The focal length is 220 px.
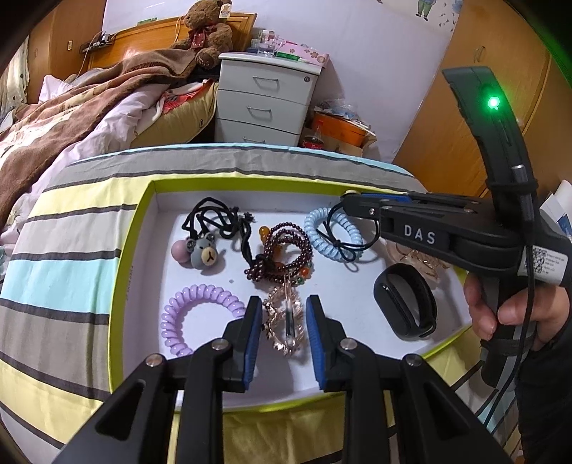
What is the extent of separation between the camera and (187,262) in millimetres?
141

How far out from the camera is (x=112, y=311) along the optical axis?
0.081 meters

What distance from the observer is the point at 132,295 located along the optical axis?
105 millimetres

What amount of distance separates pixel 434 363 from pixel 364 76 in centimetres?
135.0

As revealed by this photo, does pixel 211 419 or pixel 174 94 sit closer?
pixel 211 419

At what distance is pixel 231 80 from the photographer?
0.680 m

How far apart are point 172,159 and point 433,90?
132.9 centimetres

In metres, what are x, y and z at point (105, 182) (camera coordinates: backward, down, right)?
(-0.172, -0.068, -0.191)

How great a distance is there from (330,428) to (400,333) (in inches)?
3.30

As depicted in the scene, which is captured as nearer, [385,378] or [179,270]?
[385,378]

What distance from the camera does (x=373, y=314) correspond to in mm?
150

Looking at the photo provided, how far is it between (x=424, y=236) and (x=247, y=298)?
0.108m

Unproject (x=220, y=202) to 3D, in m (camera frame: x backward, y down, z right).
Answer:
(-0.166, -0.034, -0.050)

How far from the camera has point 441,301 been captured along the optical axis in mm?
173

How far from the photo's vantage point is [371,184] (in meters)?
0.270

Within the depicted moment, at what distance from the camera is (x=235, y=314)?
126 mm

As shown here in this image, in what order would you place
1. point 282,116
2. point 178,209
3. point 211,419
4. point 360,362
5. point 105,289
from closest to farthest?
point 211,419 < point 360,362 < point 105,289 < point 178,209 < point 282,116

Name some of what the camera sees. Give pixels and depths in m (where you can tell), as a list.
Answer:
- striped cloth (71, 214)
- rose-gold chain bracelet (286, 321)
- dark red bead bracelet (282, 250)
- lilac spiral hair tie (195, 314)
- black wristband (406, 307): 0.136 m
- grey bear-face hair tie (206, 252)
